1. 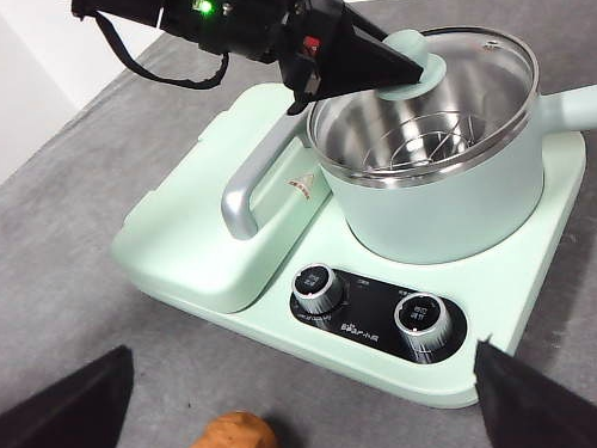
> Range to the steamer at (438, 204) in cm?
34.0 cm
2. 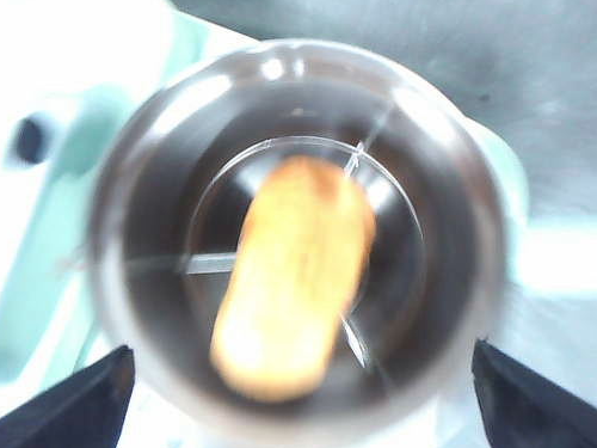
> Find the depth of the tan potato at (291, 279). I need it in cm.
19.3 cm
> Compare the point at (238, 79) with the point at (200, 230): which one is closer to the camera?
The point at (238, 79)
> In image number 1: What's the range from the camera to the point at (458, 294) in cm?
35.9 cm
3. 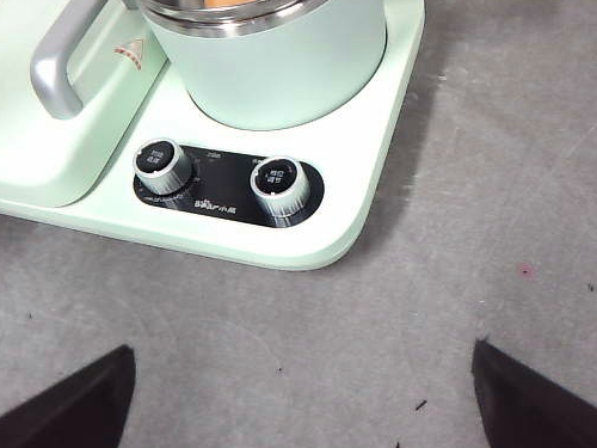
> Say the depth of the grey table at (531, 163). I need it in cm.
37.2 cm
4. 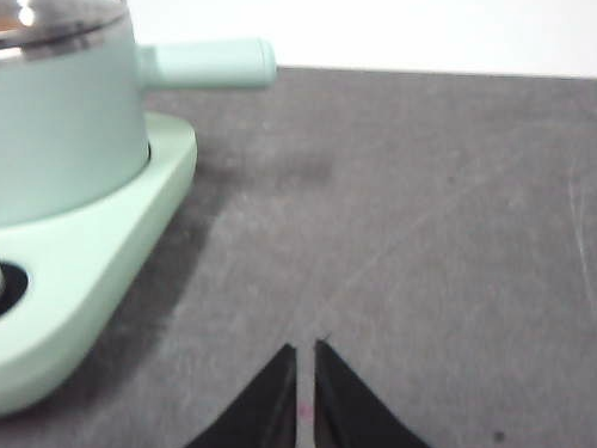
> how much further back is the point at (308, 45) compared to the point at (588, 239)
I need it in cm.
31.7 cm
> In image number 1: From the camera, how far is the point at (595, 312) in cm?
37.2 cm
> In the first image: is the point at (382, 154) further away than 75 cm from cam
Nope
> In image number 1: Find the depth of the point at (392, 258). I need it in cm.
39.8 cm
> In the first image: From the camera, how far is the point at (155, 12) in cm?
30.1 cm
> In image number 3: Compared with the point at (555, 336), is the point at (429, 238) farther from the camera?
Yep
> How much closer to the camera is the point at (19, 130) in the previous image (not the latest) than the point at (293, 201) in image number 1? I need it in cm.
6.8 cm
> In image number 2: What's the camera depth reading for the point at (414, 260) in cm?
22.0 cm
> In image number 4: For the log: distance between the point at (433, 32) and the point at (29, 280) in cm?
57.0 cm
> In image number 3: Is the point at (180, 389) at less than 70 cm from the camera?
Yep
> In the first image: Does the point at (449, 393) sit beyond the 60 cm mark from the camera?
Nope
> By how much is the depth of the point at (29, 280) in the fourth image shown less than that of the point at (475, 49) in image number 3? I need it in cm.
19.3 cm
